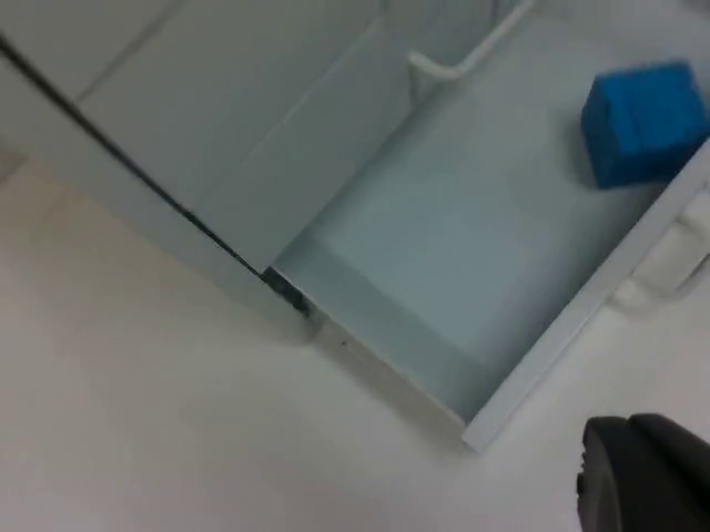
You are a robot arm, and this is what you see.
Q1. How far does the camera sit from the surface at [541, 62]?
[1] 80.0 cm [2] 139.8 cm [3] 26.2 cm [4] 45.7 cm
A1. [4]

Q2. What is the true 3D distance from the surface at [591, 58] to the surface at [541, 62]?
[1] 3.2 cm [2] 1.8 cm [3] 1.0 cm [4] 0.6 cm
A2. [1]

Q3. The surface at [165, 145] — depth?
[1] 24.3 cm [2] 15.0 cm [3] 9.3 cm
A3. [1]

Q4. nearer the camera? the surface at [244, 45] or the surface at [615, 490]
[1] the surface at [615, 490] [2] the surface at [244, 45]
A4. [1]

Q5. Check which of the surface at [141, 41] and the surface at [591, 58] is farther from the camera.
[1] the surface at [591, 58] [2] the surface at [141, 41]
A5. [1]

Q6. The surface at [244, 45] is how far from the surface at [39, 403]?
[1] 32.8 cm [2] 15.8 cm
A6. [1]

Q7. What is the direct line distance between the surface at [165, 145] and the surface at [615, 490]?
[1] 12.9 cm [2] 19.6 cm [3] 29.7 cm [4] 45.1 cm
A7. [2]

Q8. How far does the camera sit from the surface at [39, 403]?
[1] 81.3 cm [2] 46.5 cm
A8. [2]

